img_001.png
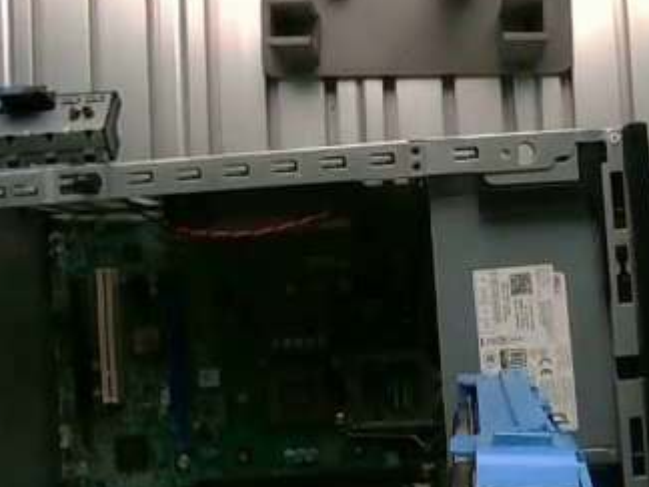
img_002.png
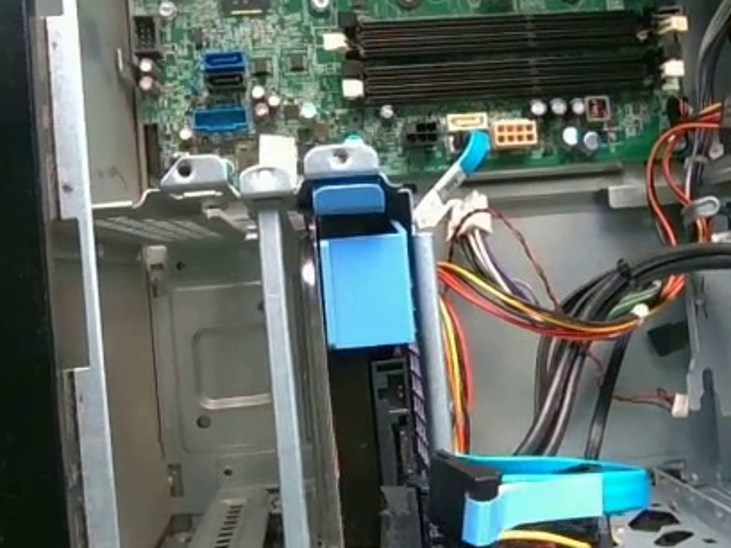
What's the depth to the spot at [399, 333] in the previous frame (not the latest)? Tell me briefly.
Approximately 50.2 cm.
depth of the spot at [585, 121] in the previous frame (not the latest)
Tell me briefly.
About 51.4 cm from the camera.
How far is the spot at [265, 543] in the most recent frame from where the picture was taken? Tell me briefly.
25.7 cm, roughly.
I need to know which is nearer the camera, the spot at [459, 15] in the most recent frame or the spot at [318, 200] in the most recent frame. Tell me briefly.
Should be the spot at [318, 200] in the most recent frame.
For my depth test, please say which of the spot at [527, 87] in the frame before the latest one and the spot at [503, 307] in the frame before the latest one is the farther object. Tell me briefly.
My answer is the spot at [527, 87] in the frame before the latest one.
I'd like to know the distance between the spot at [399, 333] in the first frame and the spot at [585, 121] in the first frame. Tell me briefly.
The distance is about 18.9 cm.
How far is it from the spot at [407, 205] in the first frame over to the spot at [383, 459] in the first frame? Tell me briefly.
16.3 cm
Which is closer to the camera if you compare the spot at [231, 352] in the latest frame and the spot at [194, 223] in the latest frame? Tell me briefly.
Going with the spot at [194, 223] in the latest frame.
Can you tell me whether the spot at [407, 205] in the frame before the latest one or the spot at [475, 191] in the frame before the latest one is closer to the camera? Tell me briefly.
The spot at [475, 191] in the frame before the latest one is nearer the lens.
